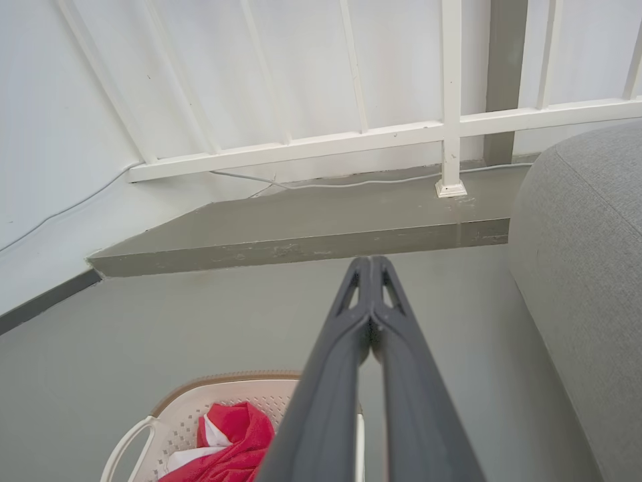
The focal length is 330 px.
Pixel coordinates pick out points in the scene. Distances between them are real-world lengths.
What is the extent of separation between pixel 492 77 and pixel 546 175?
58.0 cm

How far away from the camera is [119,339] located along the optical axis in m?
0.782

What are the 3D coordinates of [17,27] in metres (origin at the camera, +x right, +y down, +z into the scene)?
(-0.638, -0.449, 0.710)

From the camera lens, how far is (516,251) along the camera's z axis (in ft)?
1.596

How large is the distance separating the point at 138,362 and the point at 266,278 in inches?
12.31

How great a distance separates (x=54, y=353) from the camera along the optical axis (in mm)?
793

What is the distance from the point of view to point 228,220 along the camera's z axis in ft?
3.175

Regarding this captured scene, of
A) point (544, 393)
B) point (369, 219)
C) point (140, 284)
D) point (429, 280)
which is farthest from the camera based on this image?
point (140, 284)

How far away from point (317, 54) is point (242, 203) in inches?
18.88

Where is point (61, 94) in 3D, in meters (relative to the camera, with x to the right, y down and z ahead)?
(-0.597, -0.339, 0.794)

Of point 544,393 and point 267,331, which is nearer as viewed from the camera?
point 544,393

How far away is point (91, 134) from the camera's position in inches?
33.73

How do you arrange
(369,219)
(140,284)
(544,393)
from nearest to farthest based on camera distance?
(544,393)
(369,219)
(140,284)

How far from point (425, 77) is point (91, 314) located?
1.082 meters

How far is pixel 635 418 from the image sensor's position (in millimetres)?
238

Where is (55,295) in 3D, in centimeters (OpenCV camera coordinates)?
(-72.5, 14.9, 95.6)

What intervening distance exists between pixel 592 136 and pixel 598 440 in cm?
35.6

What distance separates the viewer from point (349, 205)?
88.0 centimetres

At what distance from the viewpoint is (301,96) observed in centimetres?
97.5

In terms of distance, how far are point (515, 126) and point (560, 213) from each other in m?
0.430

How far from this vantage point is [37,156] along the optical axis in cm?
81.7

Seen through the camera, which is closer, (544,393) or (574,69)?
(544,393)

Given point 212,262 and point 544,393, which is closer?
point 544,393
